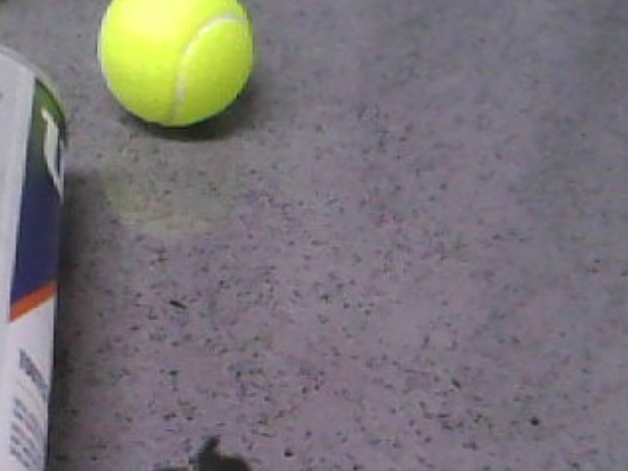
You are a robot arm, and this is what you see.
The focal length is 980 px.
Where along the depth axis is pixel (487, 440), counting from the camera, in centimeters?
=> 33 cm
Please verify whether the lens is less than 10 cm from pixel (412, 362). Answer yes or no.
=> no
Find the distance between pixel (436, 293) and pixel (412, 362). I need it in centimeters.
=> 4 cm
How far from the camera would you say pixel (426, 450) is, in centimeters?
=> 32 cm
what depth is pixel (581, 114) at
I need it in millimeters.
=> 499 mm
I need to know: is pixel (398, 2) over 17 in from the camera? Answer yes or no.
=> yes
